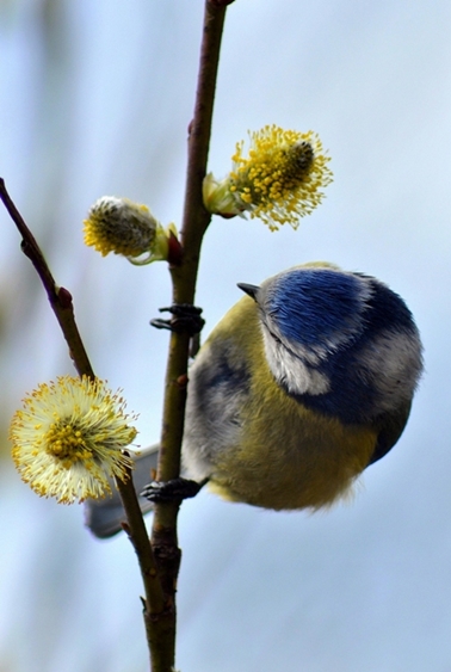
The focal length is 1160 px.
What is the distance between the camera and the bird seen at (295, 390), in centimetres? Approximately 26.2 centimetres.
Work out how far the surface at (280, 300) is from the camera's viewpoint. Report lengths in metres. Approximately 0.253 metres.
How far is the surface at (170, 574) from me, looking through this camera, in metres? Approximately 0.205 metres.
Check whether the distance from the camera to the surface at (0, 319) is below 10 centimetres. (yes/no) No.
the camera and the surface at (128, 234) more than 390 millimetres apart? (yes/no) No.
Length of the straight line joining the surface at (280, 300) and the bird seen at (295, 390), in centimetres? Approximately 2.2 centimetres.
